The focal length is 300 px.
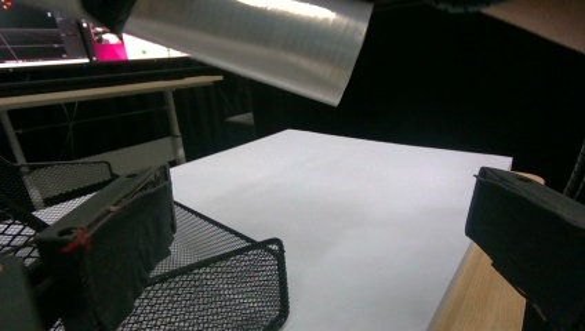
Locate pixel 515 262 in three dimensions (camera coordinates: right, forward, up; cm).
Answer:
(5.5, 7.4, -2.4)

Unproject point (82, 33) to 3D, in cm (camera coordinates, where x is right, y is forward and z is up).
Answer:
(-103.1, 145.4, 64.7)

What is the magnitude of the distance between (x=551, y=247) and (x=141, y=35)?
7.91 inches

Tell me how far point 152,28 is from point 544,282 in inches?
7.69

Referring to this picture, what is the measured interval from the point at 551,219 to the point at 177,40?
180 mm

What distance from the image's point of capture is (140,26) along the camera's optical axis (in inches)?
6.48

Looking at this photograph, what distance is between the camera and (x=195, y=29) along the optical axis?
163 millimetres

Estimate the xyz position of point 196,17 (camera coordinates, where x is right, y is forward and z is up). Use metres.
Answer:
(-0.052, 0.160, 0.080)

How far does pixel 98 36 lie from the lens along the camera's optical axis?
4.849 feet

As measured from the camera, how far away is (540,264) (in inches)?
2.66

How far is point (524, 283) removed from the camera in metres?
0.071

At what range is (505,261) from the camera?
0.252 feet

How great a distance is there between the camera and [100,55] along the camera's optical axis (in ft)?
4.836

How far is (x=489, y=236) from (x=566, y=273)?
0.066 ft

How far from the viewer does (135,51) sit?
5.159 feet

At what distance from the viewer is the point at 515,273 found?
0.074 m
